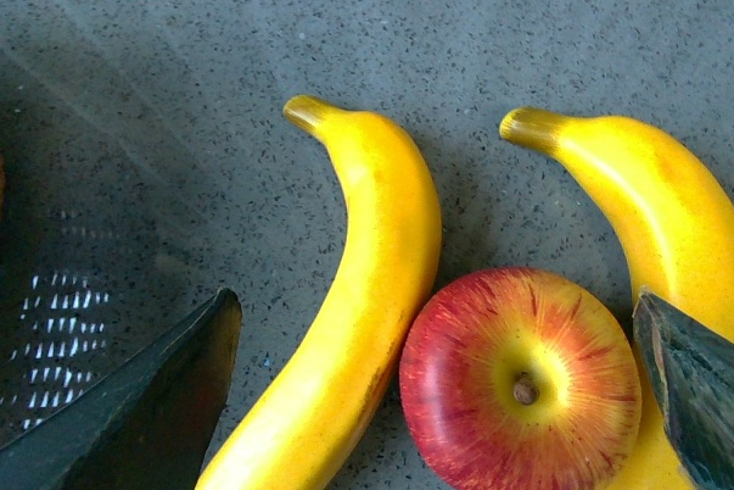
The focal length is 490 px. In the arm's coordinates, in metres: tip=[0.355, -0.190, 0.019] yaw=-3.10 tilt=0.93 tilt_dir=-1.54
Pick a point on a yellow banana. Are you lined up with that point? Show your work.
Yellow banana: pixel (298, 434)
Spot straight below the gripper: (412, 339)
Error right in the picture: about -0.035 m
Error up in the picture: about -0.028 m
Picture right, in the arm's axes = (cos(yaw), sin(yaw)) = (cos(-3.10), sin(-3.10)) = (-0.999, -0.042)
Picture up, in the arm's axes = (-sin(yaw), cos(yaw)) = (0.042, -0.999)
Move = error right * picture right + error up * picture up = -0.035 * (-0.999, -0.042) + (-0.028) * (0.042, -0.999) = (0.034, 0.029) m
New position = tip + move = (0.355, -0.190) + (0.034, 0.029) = (0.389, -0.161) m
Length of the move = sqrt(0.034^2 + 0.029^2) = 0.045 m
Lined up (within 0.02 m)? 0.045 >= 0.02, so no
